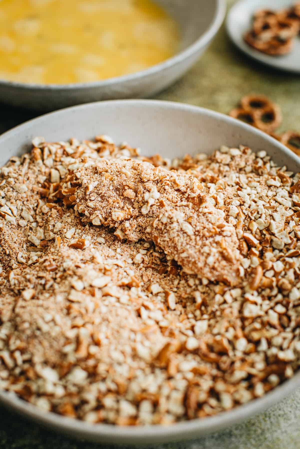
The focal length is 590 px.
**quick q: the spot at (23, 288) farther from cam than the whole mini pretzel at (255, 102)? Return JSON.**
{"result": false}

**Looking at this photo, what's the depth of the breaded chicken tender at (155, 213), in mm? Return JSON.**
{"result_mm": 333}

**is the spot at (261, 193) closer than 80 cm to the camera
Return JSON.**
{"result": true}

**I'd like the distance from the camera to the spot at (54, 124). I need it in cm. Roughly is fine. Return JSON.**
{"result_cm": 37}

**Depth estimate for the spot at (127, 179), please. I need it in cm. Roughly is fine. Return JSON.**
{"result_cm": 34}

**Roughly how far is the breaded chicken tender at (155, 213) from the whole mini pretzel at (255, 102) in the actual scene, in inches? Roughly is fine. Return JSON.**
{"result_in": 7}

